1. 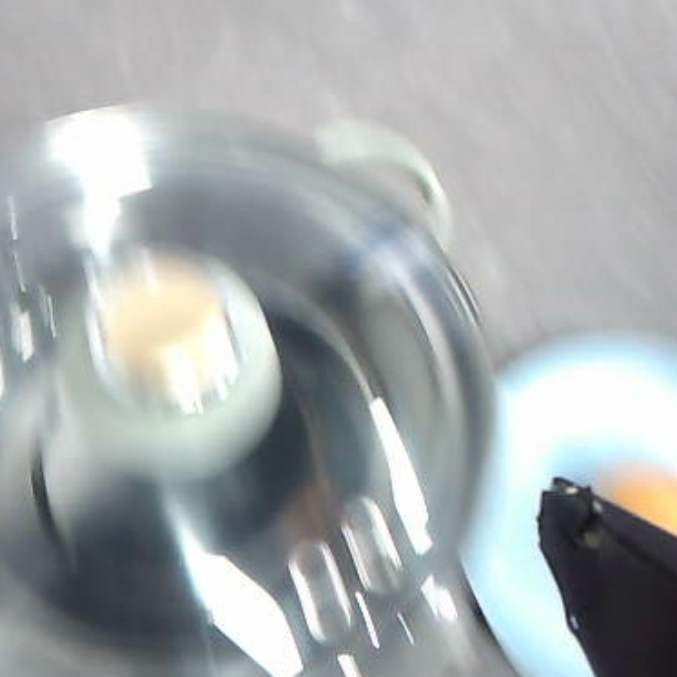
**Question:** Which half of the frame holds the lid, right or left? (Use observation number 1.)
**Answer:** left

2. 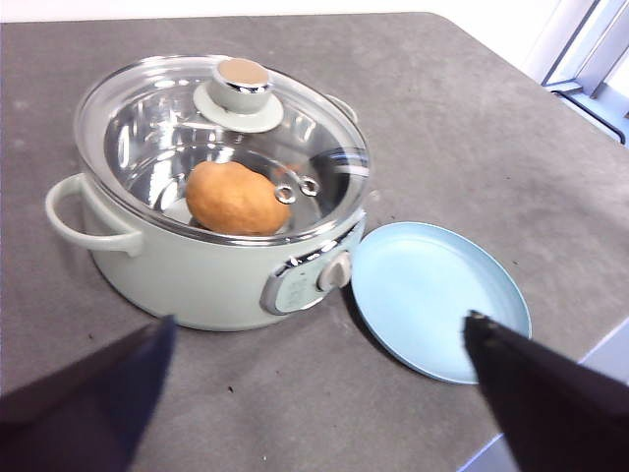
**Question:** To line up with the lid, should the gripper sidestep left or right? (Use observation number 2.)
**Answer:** left

